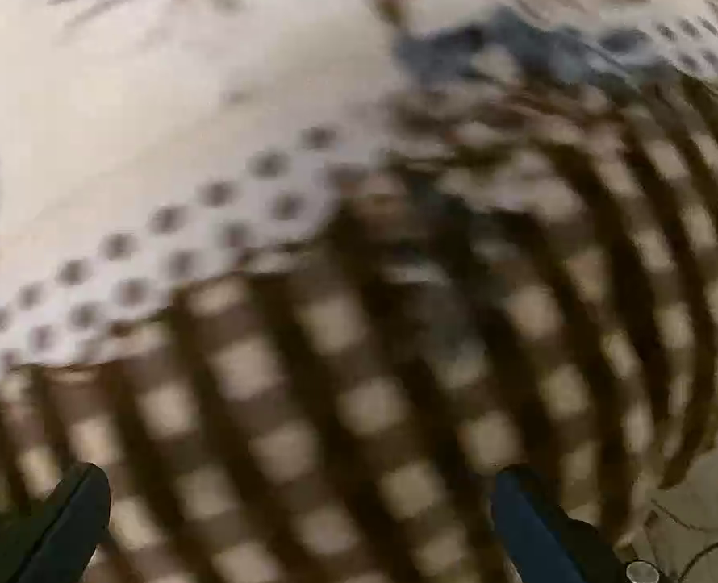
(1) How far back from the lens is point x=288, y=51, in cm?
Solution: It's roughly 19.2cm from the lens.
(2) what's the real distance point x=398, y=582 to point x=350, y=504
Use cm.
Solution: 3.9cm
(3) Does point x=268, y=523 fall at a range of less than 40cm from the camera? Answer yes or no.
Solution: Yes.
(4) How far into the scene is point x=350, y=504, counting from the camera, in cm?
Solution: About 15.6cm from the camera.
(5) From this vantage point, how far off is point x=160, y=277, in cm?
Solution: Point x=160, y=277 sits about 17.0cm away.
